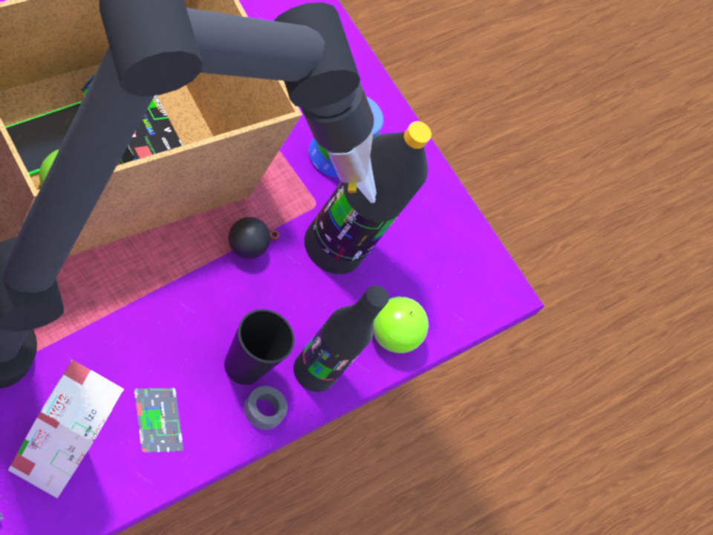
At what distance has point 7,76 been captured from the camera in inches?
94.96

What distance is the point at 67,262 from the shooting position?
2.362 m

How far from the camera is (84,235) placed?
232.8cm

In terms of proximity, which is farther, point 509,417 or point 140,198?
point 509,417

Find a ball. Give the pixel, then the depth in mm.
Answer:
(249, 238), 2416 mm

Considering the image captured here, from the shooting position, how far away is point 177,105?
2.530 m

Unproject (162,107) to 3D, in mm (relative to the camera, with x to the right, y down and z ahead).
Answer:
(-264, -217, 2479)

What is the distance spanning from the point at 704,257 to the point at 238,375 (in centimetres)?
161.0

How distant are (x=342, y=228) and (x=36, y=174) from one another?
409 mm

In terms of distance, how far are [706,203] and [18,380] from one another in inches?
75.37

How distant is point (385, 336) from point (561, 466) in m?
1.018

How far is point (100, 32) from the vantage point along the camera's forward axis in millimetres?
2430

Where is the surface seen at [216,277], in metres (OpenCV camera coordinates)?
(-0.187, 0.013, 2.432)

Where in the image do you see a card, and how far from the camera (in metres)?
[158,420], 2.307 metres

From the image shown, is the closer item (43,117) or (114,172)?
(114,172)

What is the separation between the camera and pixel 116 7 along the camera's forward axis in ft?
5.445

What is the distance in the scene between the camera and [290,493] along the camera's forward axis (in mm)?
3129

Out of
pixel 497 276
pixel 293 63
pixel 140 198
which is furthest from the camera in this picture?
pixel 497 276

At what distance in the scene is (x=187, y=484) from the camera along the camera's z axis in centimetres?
228.2
